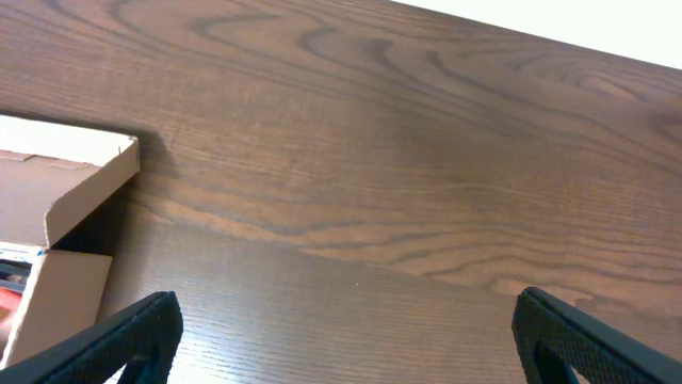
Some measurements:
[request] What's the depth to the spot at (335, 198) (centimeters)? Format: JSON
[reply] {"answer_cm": 40.1}
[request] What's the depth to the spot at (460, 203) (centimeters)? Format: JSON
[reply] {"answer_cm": 41.2}
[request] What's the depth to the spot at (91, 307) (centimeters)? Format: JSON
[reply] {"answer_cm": 33.9}
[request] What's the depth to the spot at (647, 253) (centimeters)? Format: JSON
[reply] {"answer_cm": 41.7}
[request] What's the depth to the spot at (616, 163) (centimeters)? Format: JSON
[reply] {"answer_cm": 44.0}
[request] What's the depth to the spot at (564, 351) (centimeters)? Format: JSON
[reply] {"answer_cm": 7.4}
